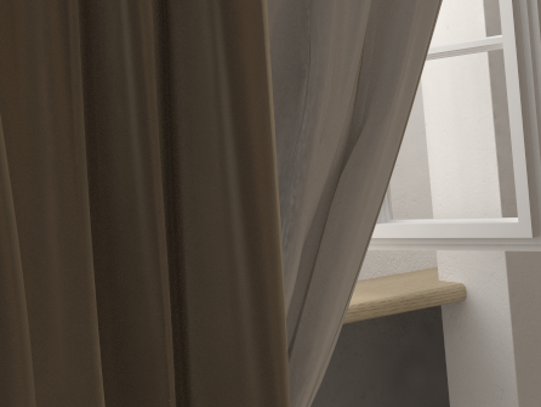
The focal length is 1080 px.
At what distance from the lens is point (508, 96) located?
1575 millimetres

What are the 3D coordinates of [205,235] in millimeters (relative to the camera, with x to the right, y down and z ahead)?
(-62, 30, 1065)

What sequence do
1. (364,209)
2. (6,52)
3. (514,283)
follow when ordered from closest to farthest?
(6,52) < (364,209) < (514,283)

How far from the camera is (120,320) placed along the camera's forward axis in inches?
42.6

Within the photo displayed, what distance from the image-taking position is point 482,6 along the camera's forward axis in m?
1.75

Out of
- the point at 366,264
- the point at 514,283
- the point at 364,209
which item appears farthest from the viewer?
the point at 366,264

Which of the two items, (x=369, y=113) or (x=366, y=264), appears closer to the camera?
(x=369, y=113)

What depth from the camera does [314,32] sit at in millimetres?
1195

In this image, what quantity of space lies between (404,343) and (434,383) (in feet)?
0.37

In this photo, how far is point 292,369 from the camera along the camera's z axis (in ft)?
3.91

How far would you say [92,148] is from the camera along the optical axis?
1071mm

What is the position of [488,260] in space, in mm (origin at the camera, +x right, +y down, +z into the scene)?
(371, 98, 1814)

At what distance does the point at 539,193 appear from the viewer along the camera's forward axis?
5.17 ft

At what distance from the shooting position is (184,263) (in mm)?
1086

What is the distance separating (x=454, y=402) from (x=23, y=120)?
3.89 feet

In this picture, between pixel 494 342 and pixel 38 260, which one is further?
pixel 494 342

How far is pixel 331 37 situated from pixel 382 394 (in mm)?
1075

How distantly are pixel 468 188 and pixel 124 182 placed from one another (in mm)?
920

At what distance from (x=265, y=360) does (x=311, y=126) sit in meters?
0.27

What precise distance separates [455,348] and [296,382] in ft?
2.65

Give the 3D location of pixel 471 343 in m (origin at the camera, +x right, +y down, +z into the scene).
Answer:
(0.35, 0.25, 1.89)

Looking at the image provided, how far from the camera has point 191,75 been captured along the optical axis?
3.48 feet

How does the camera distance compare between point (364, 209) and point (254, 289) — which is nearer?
point (254, 289)
